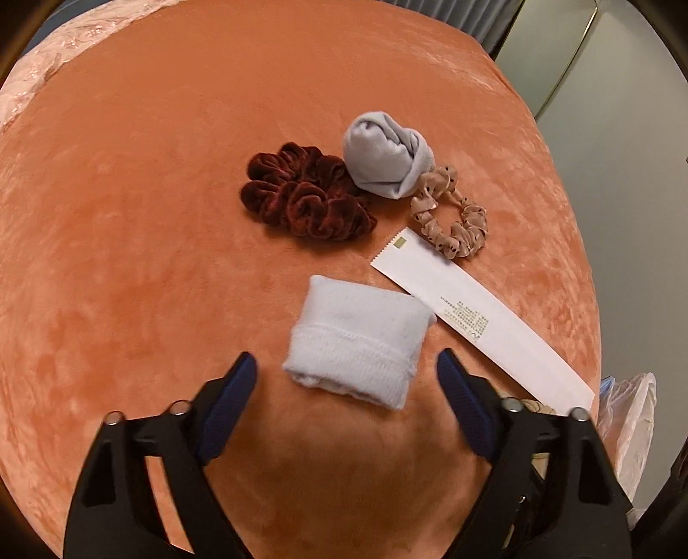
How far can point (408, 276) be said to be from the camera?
0.549 feet

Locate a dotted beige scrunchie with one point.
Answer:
(452, 218)

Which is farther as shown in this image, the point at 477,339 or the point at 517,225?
the point at 517,225

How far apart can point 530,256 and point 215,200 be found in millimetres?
268

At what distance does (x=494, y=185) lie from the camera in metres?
0.23

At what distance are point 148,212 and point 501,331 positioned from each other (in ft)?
0.85

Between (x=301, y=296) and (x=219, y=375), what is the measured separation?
0.07 meters

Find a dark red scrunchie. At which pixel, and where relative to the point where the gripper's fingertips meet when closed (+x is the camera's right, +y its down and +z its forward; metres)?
[300, 198], offset (-0.025, -0.080, 0.012)

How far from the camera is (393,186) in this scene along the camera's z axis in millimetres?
162

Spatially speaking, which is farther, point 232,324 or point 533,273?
point 533,273

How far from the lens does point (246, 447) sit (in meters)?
0.11

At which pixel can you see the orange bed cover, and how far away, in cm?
(130,258), 13.4 cm

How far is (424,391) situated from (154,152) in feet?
0.92

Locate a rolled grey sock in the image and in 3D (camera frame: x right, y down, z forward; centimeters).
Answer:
(383, 158), at (2.2, -7.0, 14.1)

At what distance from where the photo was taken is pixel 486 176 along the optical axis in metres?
0.23

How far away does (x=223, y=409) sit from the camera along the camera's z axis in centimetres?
8.0

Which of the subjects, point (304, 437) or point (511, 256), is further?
point (511, 256)

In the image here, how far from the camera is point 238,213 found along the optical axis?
0.532ft

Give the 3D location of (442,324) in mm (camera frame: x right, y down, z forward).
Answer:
(63, 29, 161)

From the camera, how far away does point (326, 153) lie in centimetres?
19.6

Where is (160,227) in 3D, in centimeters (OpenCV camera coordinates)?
(-12.6, -3.5, 14.6)

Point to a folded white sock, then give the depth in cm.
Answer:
[356,339], 11.5 cm
